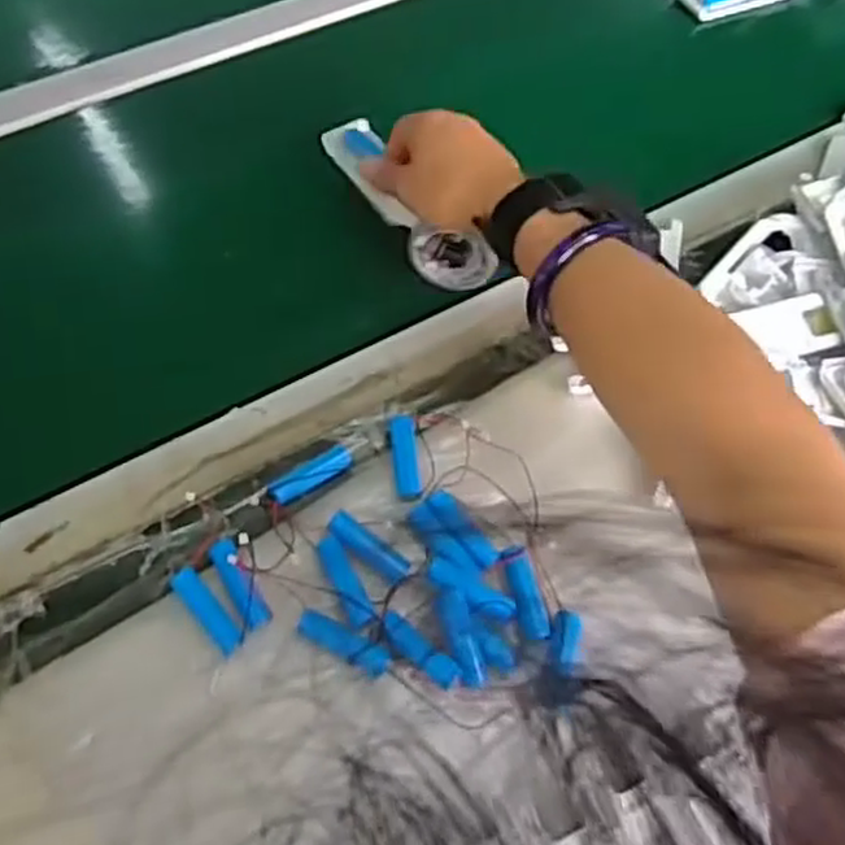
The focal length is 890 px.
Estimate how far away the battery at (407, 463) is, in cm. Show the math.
Edge pixels: (400, 414), (411, 500)
Actual size ≈ 5.1 cm
Size in the image = √((411 - 400)² + (500 - 414)²) = 87 px
Distance = focal length · actual size / size in the image = 890 · 5.1 / 87 = 52.2 cm
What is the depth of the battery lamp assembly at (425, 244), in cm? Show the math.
Edge pixels: (327, 131), (481, 289)
Actual size ≈ 15.6 cm
Size in the image = √((481 - 327)² + (289 - 131)²) = 221 px
Distance = focal length · actual size / size in the image = 890 · 15.6 / 221 = 62.8 cm
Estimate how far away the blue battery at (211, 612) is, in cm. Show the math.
Edge pixels: (177, 571), (237, 650)
Actual size ≈ 5.2 cm
Size in the image = √((237 - 177)² + (650 - 571)²) = 99 px
Distance = focal length · actual size / size in the image = 890 · 5.2 / 99 = 46.7 cm
